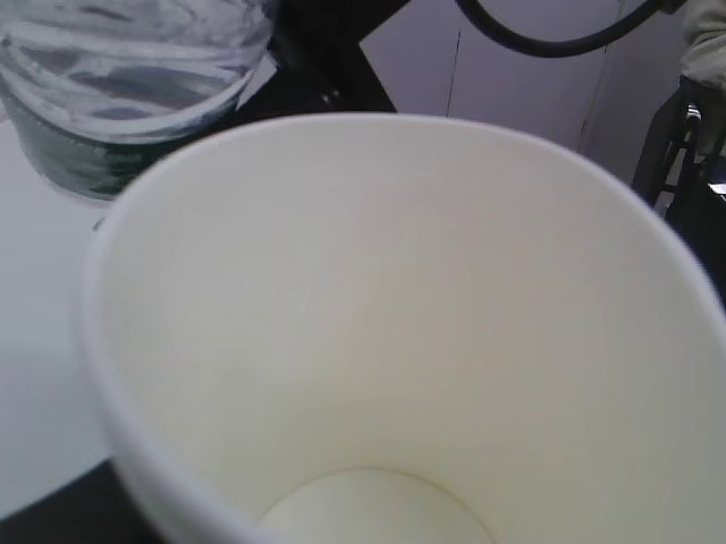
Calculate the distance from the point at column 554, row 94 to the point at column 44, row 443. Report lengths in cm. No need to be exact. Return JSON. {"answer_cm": 137}
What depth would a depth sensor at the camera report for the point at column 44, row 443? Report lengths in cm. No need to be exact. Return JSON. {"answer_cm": 25}
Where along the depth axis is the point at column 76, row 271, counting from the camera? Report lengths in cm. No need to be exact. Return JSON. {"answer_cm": 36}
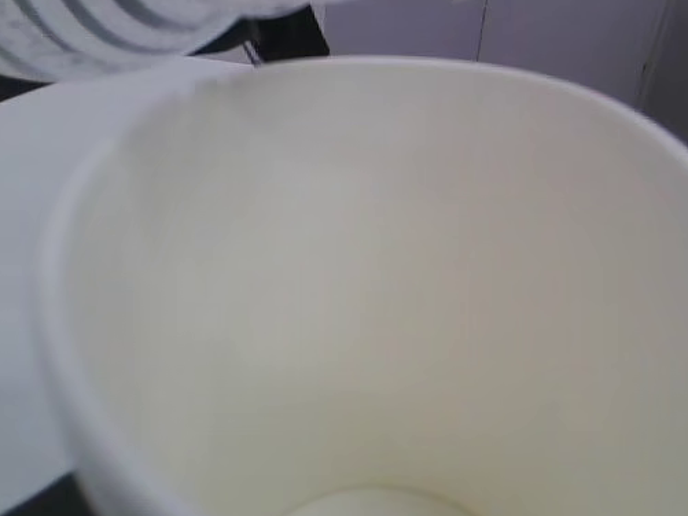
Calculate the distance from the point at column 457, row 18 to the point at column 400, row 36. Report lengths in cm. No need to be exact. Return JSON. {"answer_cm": 12}
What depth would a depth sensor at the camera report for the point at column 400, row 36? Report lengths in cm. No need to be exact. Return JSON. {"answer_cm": 137}
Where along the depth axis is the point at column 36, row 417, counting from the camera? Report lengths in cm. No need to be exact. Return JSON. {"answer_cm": 27}
